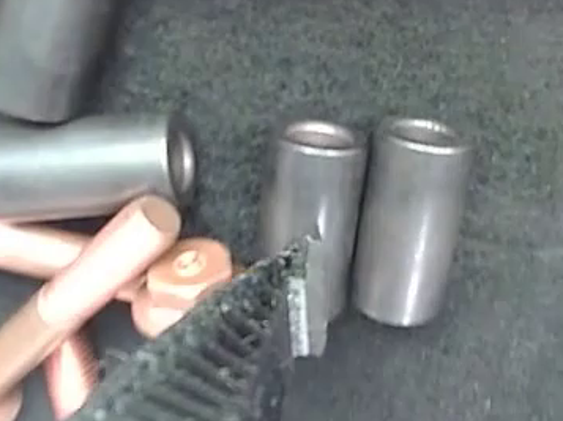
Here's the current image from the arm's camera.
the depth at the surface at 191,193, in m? 0.142 metres
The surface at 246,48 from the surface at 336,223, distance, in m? 0.037 metres
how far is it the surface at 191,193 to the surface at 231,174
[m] 0.008 metres
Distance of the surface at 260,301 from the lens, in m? 0.114 metres
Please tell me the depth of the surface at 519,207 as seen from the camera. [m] 0.139 metres
